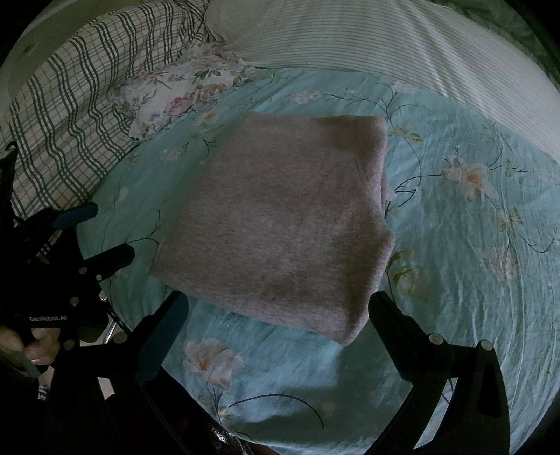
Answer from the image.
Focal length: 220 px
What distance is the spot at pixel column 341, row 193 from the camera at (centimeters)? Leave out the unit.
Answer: 19.1
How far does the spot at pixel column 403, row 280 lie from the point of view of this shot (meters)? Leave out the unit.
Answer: 0.179
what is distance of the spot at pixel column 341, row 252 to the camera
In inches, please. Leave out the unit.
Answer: 6.6
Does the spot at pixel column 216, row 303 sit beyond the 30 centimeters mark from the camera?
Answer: no
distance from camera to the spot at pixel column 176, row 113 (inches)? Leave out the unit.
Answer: 19.8
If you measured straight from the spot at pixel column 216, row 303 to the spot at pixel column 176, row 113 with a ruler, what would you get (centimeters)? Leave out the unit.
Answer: 57.0
